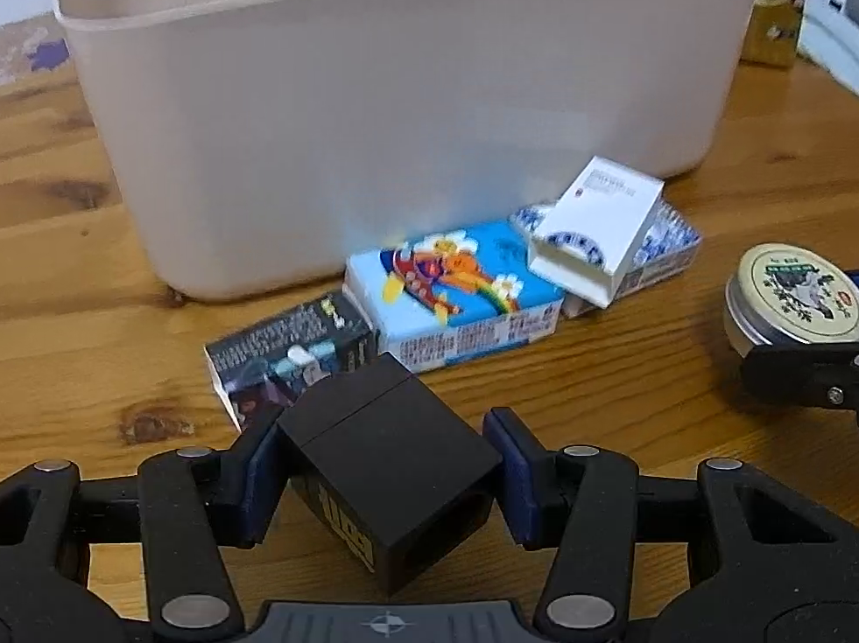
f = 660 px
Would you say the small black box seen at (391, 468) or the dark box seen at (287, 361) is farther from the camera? dark box
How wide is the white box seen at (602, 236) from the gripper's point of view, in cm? 3.3
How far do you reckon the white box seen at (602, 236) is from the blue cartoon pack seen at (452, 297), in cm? 5.5
